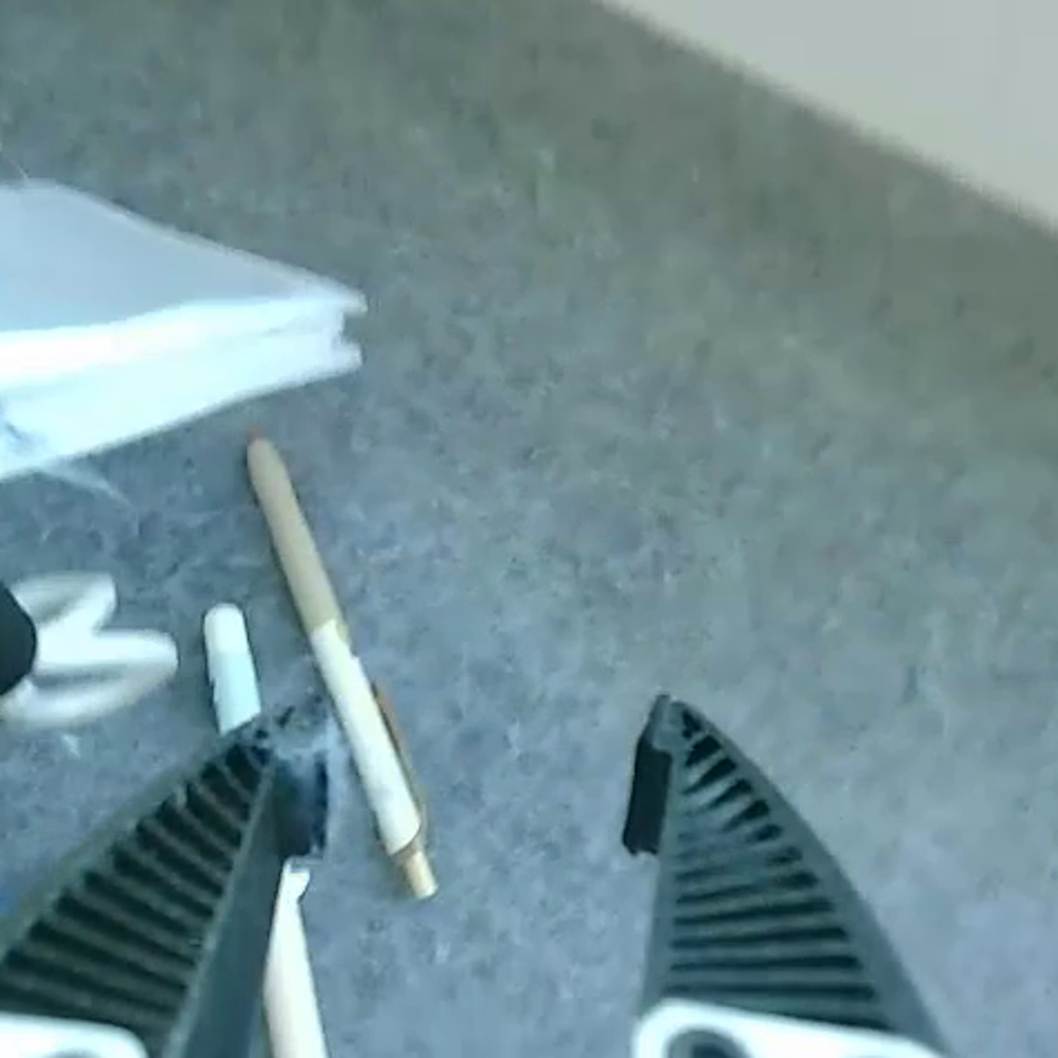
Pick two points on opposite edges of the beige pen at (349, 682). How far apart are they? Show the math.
True size ≈ 13.9 cm
Endpoints: (259, 438), (428, 896)
Size in the image = √((428 − 259)² + (896 − 438)²) = 488 px
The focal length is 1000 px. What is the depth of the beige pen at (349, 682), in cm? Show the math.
Depth = focal length × true size ÷ size in the image = 1000 × 13.9 ÷ 488 = 28.5 cm
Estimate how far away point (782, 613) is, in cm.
31.0
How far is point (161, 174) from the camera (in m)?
0.339
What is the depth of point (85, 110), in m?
0.346
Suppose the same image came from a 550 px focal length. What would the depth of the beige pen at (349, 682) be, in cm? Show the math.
Depth = focal length × true size ÷ size in the image = 550 × 13.9 ÷ 488 = 15.7 cm
